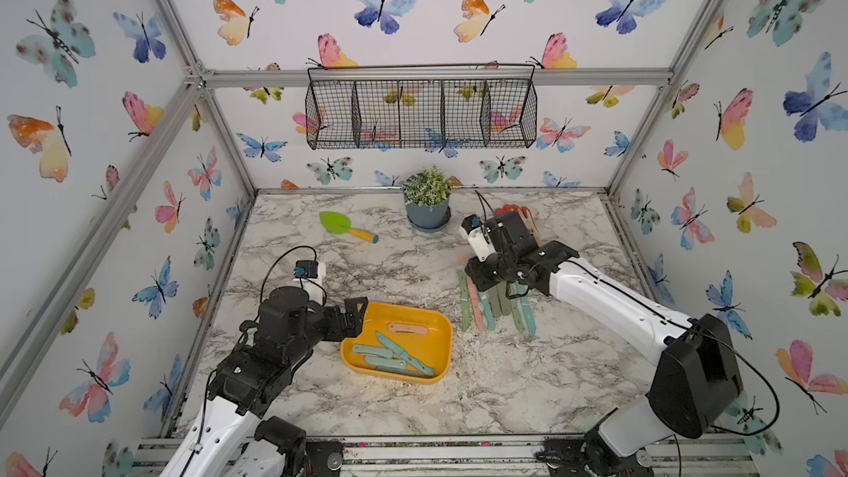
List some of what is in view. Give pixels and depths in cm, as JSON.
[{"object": "green toy garden trowel", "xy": [338, 223], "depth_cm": 115.5}, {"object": "potted green plant", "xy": [428, 192], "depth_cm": 101.2}, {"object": "aluminium base rail", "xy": [370, 461], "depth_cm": 76.6}]
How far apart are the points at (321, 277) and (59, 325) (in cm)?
36.8
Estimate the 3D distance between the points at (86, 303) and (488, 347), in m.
0.805
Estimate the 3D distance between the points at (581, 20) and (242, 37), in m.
0.792
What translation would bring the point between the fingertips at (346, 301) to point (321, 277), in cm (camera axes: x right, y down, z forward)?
-2.9, -6.0, -9.1
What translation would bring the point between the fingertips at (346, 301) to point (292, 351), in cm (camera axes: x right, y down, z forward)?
-5.0, 4.0, -18.2
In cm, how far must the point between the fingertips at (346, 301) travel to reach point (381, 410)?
26.4
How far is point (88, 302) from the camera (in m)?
0.673
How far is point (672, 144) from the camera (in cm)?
99.3
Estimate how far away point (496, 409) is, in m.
0.821
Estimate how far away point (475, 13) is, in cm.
86.9
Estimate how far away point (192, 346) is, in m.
0.958
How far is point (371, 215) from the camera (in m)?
1.172
